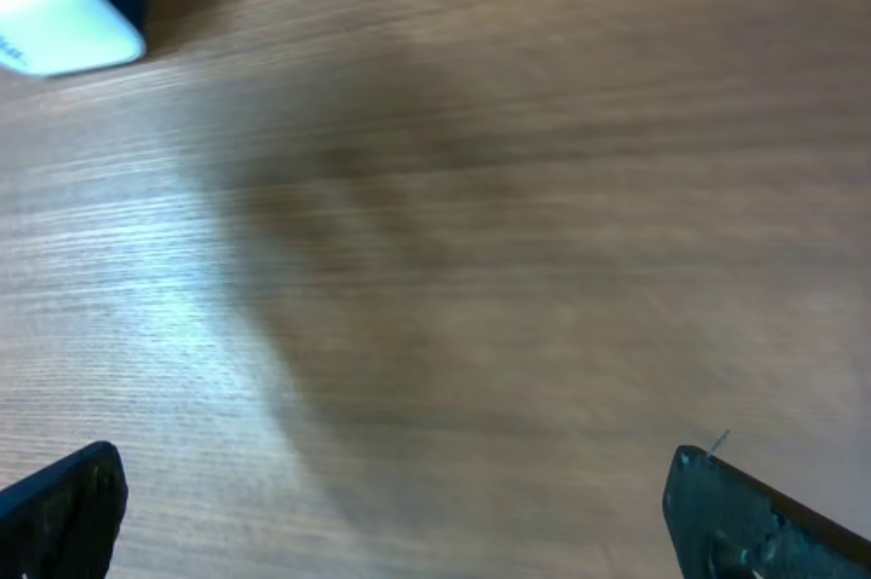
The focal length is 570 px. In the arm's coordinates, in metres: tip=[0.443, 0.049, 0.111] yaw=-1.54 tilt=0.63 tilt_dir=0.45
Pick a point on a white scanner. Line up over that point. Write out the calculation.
White scanner: at (47, 9)
Where the gripper would land: (488, 404)
Error right in the image ~ -0.180 m
Error up in the image ~ 0.164 m
Image right, in the arm's axes = (cos(yaw), sin(yaw)) = (cos(-1.54), sin(-1.54)) = (0.031, -1.000)
Image up, in the arm's axes = (-sin(yaw), cos(yaw)) = (1.000, 0.031)
Move = error right * image right + error up * image up = -0.180 * (0.031, -1.000) + 0.164 * (1.000, 0.031) = (0.158, 0.185) m
Target = tip + move = (0.443, 0.049) + (0.158, 0.185) = (0.601, 0.234) m
Length of the move = sqrt(0.158**2 + 0.185**2) = 0.243 m
Lined up to begin with (within 0.02 m)? 0.243 >= 0.02, so no
